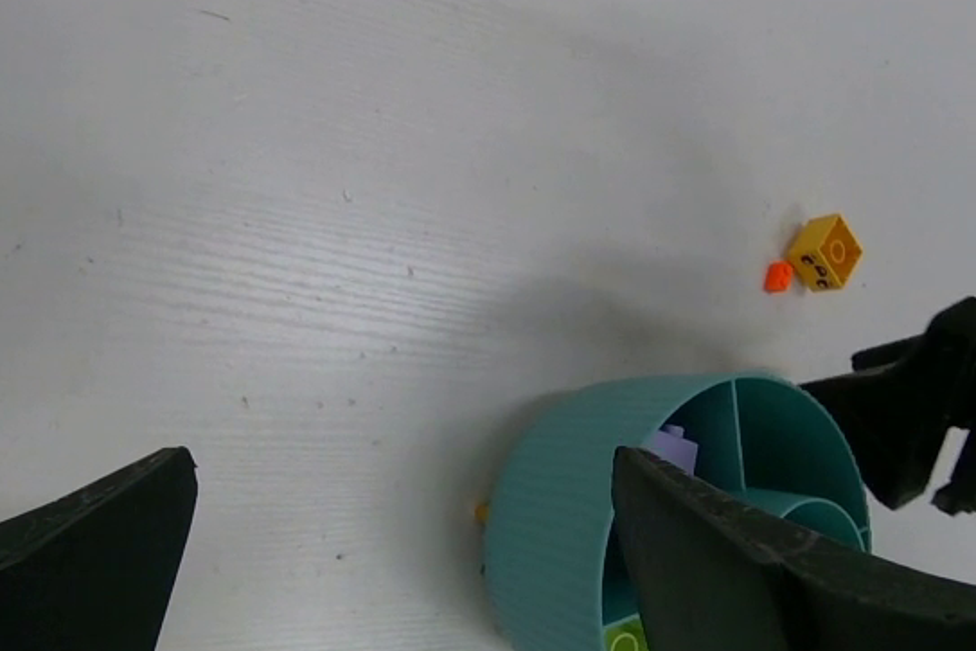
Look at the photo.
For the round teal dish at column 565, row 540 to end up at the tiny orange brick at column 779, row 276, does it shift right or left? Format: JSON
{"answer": "right"}
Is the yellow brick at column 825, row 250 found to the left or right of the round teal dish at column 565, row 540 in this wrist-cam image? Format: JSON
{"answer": "right"}
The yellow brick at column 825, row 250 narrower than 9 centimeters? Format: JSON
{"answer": true}
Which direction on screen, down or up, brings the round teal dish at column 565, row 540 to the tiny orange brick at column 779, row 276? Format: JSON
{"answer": "up"}
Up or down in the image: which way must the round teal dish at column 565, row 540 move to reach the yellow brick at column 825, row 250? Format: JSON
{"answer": "up"}
